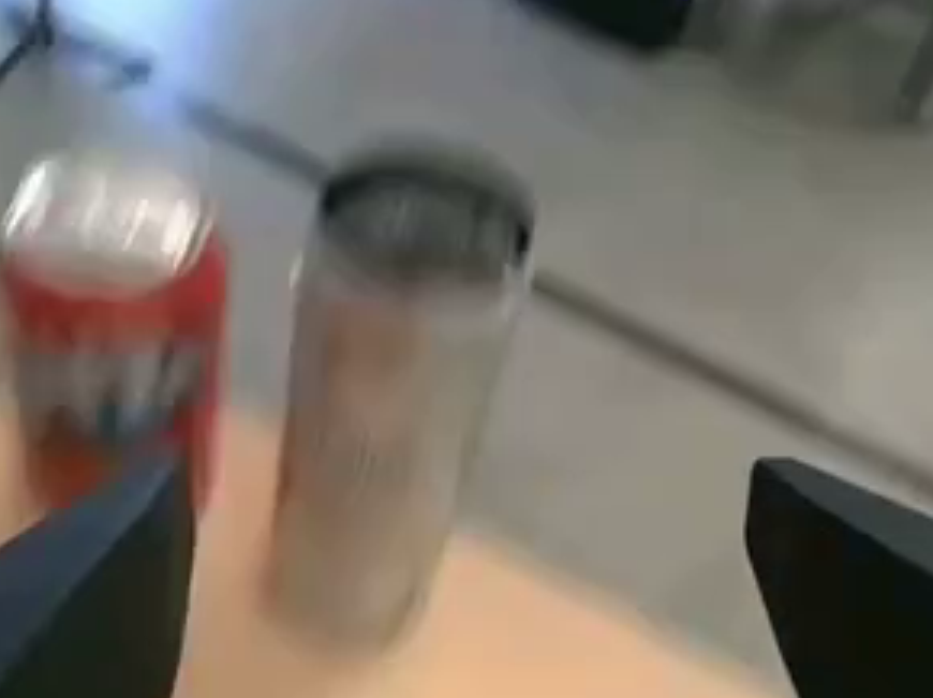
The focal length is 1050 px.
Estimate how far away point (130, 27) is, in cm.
251.3
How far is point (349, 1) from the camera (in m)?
2.787
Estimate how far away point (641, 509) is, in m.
1.710
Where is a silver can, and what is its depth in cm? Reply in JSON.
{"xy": [413, 284], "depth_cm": 23.9}
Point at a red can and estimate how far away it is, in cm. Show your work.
Position in the image: (110, 246)
Edges: (14, 327), (222, 336)
Apparent size = √((222 - 14)² + (336 - 327)²) = 208 px
True size ≈ 5.6 cm
Depth = focal length × true size / apparent size = 1050 × 5.6 / 208 = 28.3 cm
